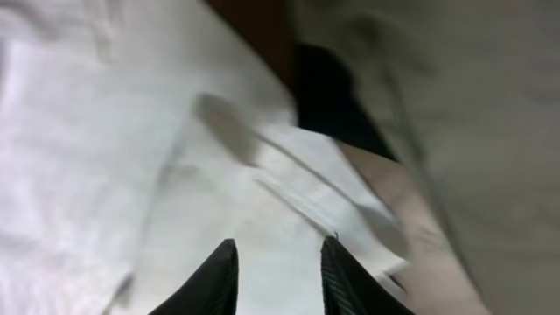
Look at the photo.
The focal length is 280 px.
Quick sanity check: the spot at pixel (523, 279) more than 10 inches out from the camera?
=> No
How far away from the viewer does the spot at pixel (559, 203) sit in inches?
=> About 4.2 inches
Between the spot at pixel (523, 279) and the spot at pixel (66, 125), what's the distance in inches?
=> About 9.9 inches
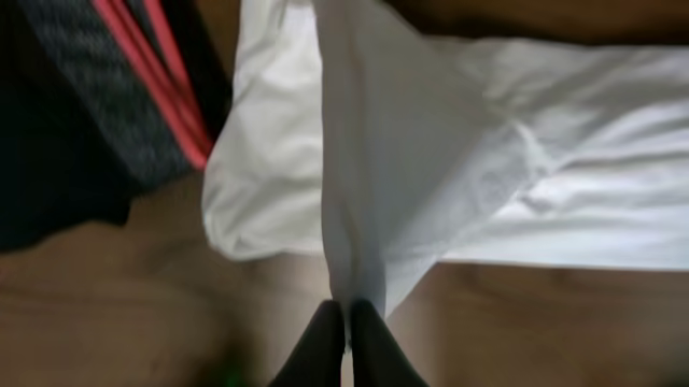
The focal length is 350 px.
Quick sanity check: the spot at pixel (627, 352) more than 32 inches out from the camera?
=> No
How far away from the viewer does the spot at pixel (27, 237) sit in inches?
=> About 8.8 inches
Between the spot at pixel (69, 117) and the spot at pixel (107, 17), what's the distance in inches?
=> About 2.5 inches
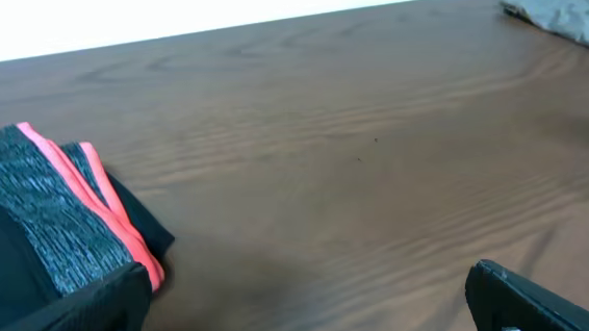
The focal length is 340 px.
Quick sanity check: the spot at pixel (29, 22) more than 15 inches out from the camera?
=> Yes
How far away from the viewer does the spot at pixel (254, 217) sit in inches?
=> About 11.5 inches
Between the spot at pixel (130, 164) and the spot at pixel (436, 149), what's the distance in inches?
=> About 12.4 inches
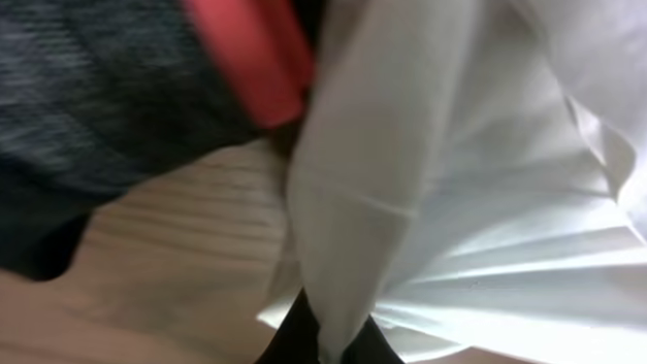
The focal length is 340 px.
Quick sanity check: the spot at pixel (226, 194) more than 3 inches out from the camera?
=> Yes
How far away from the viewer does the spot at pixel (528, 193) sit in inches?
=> About 3.7 inches
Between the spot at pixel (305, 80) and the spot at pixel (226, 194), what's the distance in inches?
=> About 2.8 inches
